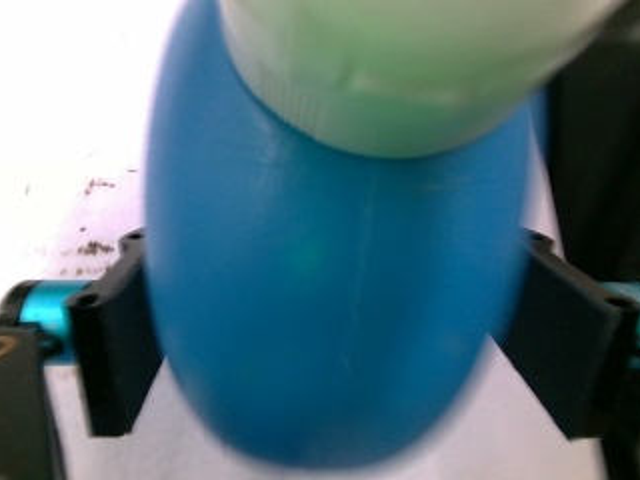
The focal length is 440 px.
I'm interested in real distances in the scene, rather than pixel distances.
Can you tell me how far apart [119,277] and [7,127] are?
200 millimetres

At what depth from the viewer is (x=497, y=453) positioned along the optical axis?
0.210m

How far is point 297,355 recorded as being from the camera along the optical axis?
8.1 cm

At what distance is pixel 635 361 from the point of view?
0.232ft

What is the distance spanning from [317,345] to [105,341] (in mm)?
37

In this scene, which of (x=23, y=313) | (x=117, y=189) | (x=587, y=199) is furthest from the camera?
(x=587, y=199)

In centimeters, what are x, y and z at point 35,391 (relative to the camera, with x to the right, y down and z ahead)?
(-3.7, 1.9, 5.3)

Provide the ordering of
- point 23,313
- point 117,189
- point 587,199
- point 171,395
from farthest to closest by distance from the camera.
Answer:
1. point 587,199
2. point 117,189
3. point 171,395
4. point 23,313

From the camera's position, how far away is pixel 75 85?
0.754 ft

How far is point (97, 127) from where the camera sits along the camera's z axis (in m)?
0.225

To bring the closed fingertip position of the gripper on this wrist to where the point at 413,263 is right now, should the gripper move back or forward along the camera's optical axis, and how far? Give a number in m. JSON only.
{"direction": "back", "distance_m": 0.032}

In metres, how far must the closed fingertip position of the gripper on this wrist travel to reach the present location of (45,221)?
0.167

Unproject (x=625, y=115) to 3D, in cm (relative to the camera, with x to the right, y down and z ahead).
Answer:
(17.2, -7.1, 25.5)

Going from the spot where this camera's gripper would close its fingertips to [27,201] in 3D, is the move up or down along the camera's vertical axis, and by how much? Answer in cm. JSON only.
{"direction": "up", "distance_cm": 2.7}

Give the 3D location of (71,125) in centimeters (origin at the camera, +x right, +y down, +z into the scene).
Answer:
(-13.3, -6.2, 22.3)

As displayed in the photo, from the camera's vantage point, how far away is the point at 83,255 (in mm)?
204

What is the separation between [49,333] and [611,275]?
26.2 cm

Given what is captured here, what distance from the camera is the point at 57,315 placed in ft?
0.232

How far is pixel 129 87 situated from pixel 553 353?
0.782 feet

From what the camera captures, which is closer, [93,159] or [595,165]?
[93,159]

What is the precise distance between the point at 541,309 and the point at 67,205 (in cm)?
21.3

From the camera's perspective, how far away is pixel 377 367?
3.29 inches

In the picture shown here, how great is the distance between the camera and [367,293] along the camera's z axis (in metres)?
0.081

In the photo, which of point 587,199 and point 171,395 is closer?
point 171,395

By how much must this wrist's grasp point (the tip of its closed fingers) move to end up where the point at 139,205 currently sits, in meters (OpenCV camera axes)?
(-0.095, -0.025, 0.102)

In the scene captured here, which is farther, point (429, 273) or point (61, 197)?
point (61, 197)
